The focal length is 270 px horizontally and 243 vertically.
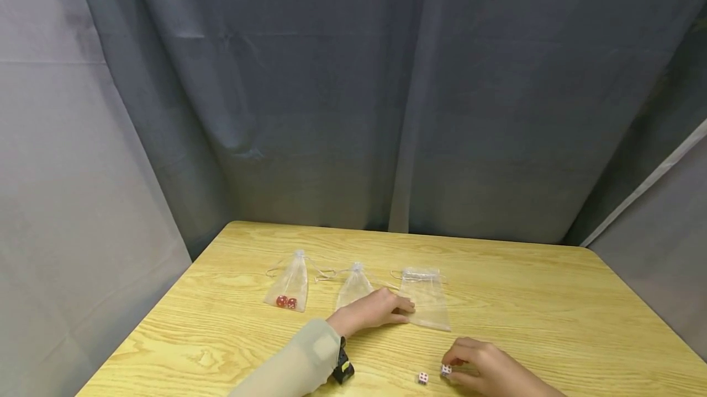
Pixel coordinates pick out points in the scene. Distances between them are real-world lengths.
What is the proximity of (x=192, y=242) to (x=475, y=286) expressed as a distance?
69.3cm

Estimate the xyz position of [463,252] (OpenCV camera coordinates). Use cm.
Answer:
(30.3, 15.3, 68.4)

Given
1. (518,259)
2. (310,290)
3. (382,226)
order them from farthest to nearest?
(382,226)
(518,259)
(310,290)

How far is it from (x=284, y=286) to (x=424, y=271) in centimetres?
30.7

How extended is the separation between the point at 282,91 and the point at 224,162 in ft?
0.83

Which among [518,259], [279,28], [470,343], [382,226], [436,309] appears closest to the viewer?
[470,343]

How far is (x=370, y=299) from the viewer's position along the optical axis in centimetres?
47.2

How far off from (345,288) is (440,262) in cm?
24.6

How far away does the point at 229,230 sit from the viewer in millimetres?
781

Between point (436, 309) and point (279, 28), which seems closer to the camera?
point (279, 28)

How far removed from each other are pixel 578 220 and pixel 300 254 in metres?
0.74

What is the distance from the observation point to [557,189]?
63.6cm

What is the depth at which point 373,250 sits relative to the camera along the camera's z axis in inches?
27.63

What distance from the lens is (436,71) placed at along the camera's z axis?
19.74 inches

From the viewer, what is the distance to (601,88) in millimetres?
502

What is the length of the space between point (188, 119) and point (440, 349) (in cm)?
70.1

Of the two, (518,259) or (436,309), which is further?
(518,259)

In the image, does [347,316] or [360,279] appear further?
[360,279]

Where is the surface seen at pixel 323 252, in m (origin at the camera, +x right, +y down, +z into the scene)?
(-0.053, 0.156, 0.689)

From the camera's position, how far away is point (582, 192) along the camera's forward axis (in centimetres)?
65.0

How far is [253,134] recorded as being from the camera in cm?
60.2

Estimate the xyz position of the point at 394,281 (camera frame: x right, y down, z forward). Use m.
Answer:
(0.111, 0.204, 0.594)

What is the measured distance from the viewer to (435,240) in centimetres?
73.3
